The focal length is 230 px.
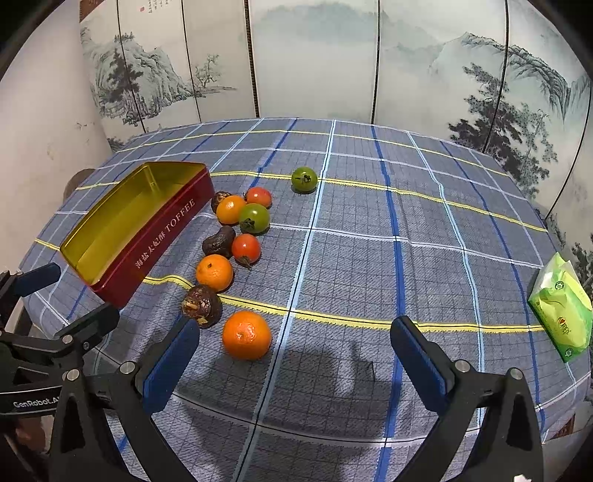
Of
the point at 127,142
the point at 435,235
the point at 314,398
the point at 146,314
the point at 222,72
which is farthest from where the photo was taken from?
the point at 127,142

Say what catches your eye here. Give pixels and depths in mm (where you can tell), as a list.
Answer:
- green tissue pack (562,308)
- brown fruit (202,305): 186 mm
- lone green tomato (304,179): 301 mm

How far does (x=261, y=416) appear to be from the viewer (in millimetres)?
145

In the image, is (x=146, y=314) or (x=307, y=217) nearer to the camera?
(x=146, y=314)

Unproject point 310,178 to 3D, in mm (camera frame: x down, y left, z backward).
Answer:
(-100, -21, -302)

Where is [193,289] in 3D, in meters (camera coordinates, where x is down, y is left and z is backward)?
(0.036, 0.096, -0.198)

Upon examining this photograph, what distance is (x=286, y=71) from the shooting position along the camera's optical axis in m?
0.70

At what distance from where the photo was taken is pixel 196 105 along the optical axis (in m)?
1.04

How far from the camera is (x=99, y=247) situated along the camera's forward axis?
0.896 feet

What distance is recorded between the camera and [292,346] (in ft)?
0.61

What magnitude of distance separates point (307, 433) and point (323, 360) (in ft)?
0.21

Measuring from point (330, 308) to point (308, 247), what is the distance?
7.9 cm

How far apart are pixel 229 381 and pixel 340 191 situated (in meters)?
0.28

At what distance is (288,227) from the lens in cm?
28.0

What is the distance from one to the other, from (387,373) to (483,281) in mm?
176

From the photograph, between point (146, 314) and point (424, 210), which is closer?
point (146, 314)

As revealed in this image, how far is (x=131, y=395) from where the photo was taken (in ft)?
0.15

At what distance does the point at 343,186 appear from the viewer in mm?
333
